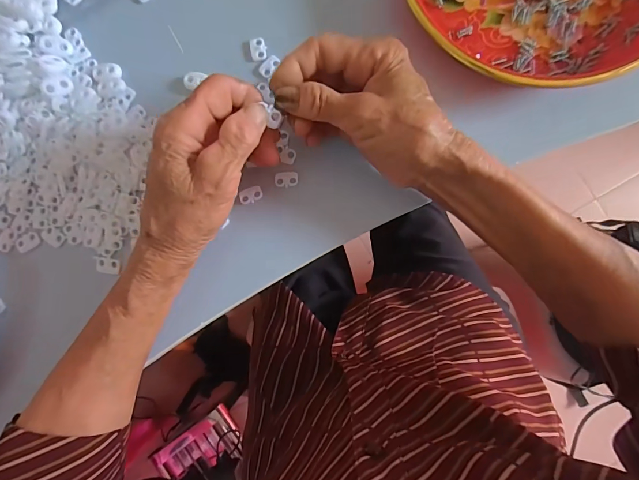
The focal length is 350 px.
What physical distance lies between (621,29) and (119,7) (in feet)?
1.294

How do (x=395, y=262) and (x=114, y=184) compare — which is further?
(x=395, y=262)

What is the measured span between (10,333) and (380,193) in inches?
12.07

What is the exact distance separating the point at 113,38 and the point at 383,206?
26.1 centimetres

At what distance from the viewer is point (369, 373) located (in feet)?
1.054

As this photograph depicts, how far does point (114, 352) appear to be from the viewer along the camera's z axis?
0.220 metres

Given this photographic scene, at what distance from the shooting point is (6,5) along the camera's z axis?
0.837ft

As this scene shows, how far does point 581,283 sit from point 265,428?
1.031ft

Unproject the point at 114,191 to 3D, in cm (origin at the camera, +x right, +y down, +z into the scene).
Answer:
(-15.9, -3.7, 27.1)

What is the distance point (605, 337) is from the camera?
8.90 inches

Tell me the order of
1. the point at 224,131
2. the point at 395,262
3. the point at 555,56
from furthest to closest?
the point at 395,262 → the point at 555,56 → the point at 224,131

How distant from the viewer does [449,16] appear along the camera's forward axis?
10.78 inches

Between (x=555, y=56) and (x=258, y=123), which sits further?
(x=555, y=56)

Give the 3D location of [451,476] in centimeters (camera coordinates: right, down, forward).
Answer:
(7.9, 14.2, 20.9)

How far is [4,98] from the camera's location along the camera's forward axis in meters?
0.271

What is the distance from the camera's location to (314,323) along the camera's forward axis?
0.430 meters

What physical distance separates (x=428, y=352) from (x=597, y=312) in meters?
0.189

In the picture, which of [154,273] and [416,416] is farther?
[416,416]

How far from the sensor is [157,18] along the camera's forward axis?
0.290 meters

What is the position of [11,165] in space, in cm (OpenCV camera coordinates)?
(-24.5, -5.9, 27.8)

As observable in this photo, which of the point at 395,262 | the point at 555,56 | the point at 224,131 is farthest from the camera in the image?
the point at 395,262

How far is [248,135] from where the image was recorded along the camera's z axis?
0.206 m

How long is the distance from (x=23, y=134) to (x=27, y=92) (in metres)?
0.032
